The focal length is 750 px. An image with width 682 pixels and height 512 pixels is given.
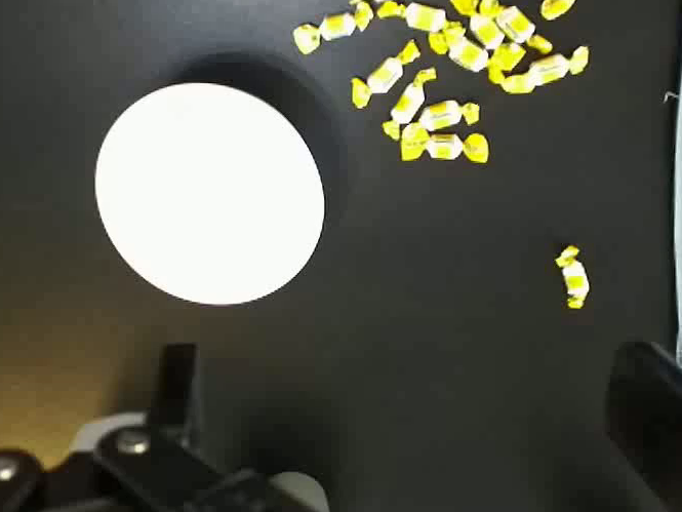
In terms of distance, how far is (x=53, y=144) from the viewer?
1.934ft

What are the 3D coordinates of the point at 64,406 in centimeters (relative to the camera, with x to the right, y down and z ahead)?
(-27.2, 14.8, 71.0)

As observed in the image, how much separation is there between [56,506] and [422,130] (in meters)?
0.49

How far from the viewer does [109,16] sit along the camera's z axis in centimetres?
54.4

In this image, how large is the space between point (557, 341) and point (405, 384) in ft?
0.43

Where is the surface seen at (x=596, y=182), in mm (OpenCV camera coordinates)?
(186, -53, 579)

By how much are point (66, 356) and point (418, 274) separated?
0.34m

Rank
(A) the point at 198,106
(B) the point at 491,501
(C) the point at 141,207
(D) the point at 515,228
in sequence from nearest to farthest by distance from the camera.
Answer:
(A) the point at 198,106, (C) the point at 141,207, (D) the point at 515,228, (B) the point at 491,501

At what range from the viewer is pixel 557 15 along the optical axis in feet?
1.73

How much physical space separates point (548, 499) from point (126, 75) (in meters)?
0.54

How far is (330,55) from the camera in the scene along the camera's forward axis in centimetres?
54.8

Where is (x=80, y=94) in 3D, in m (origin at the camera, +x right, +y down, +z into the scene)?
(-0.201, -0.124, 0.571)

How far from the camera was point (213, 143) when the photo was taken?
0.52 metres

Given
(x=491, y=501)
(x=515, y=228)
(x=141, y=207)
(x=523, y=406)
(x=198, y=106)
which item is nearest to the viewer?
(x=198, y=106)

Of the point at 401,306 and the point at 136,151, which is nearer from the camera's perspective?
the point at 136,151

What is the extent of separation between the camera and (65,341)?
675mm

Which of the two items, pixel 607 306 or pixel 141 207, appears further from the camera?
pixel 607 306

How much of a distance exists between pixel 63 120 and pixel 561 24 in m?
0.37

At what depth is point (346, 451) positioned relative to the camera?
710 mm

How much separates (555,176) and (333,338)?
222 mm

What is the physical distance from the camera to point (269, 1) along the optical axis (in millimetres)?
534

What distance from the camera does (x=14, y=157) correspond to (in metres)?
0.60

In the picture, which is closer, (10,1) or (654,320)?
(10,1)
